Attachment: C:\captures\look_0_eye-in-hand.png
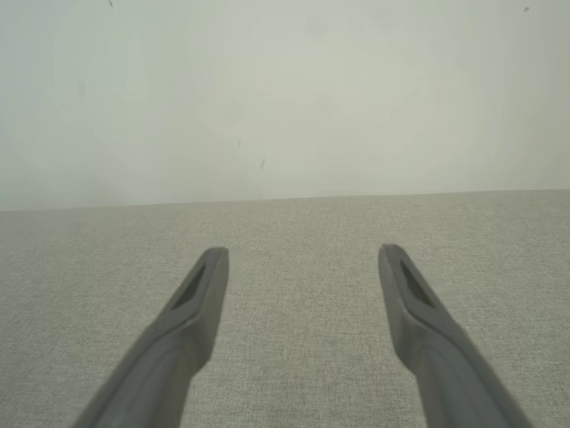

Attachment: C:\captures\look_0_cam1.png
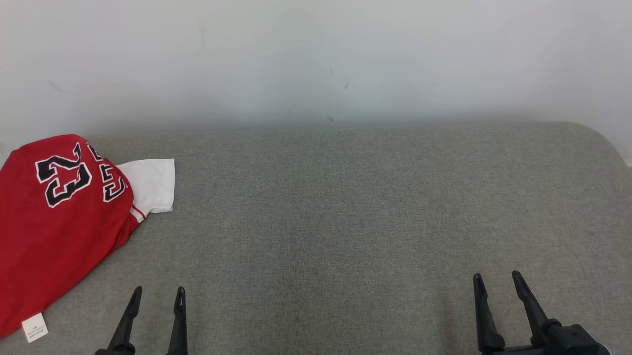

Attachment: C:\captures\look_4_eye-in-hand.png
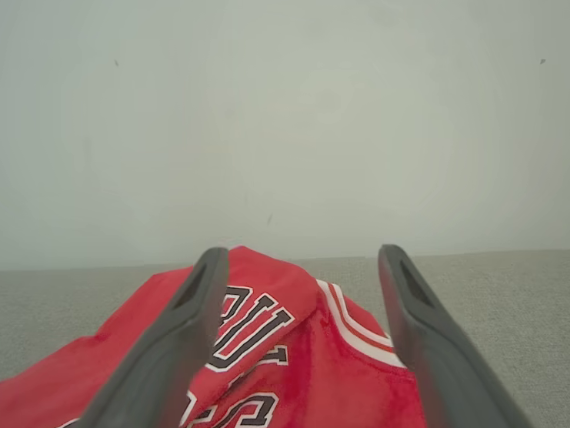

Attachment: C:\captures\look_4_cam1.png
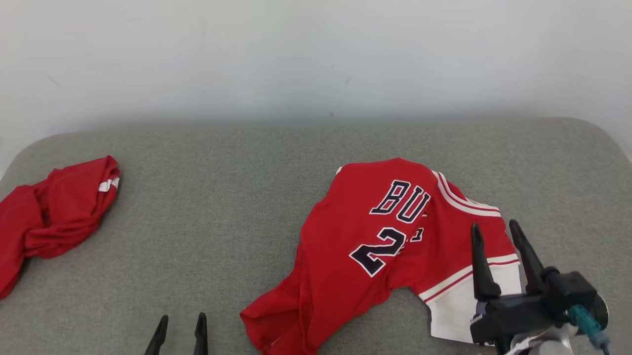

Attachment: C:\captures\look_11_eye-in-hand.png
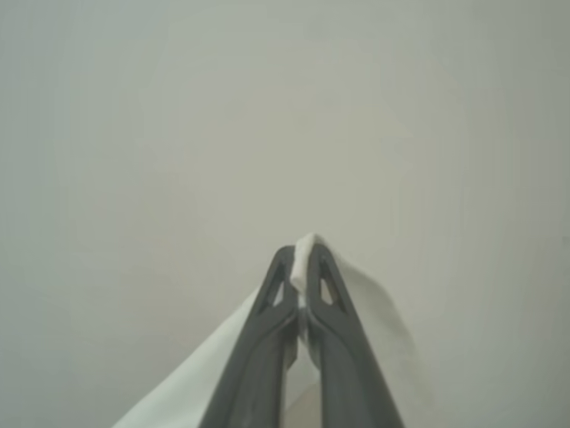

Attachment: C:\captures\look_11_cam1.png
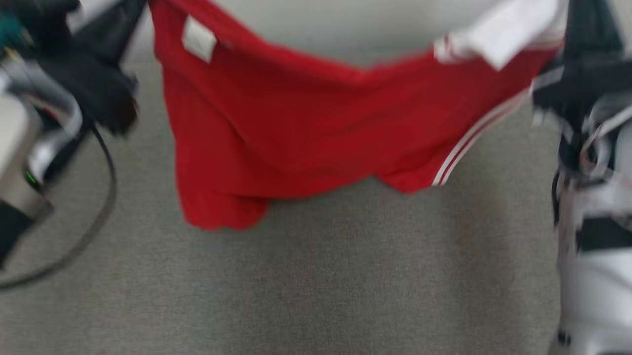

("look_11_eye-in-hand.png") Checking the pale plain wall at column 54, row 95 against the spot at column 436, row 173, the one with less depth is the spot at column 436, row 173.
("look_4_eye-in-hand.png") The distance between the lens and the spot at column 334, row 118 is 54.7 cm.
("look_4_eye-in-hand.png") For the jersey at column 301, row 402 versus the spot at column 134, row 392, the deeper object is the jersey at column 301, row 402.
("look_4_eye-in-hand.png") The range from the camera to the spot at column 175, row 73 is 56.6 cm.
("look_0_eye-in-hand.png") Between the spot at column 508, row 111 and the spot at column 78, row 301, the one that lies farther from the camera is the spot at column 508, row 111.
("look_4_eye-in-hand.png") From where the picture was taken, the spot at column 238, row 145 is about 58.3 cm away.
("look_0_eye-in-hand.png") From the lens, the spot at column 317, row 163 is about 62.7 cm away.
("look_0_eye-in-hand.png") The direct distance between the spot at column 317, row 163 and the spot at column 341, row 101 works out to 10.3 cm.
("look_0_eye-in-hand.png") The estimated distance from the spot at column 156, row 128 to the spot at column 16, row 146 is 26.3 cm.
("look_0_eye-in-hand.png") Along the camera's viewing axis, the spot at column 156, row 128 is 64.4 cm out.
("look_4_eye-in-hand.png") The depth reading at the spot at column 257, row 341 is 23.2 cm.
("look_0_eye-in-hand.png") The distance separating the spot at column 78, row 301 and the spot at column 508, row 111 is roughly 60.4 cm.
